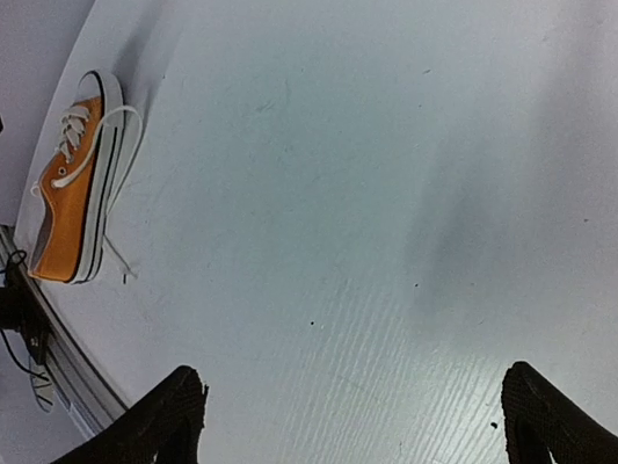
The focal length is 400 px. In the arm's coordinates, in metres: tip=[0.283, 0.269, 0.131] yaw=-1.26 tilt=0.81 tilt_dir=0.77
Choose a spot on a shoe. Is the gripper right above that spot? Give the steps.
Shoe: pixel (74, 186)
Spot straight below the gripper: (458, 328)
Gap right in the image ≈ -0.364 m
Gap up in the image ≈ 0.114 m
Image right, in the arm's axes = (cos(yaw), sin(yaw)) = (cos(-1.26), sin(-1.26)) = (0.306, -0.952)
Image up, in the arm's axes = (-sin(yaw), cos(yaw)) = (0.952, 0.306)
Move = gap right × image right + gap up × image up = -0.364 × (0.306, -0.952) + 0.114 × (0.952, 0.306) = (-0.003, 0.381) m
Goal = tip + move = (0.283, 0.269) + (-0.003, 0.381) = (0.280, 0.650) m
Distance to move = √((-0.003)² + 0.381²) = 0.381 m
Lined up (within 0.02 m)? 0.381 ≥ 0.02, so no
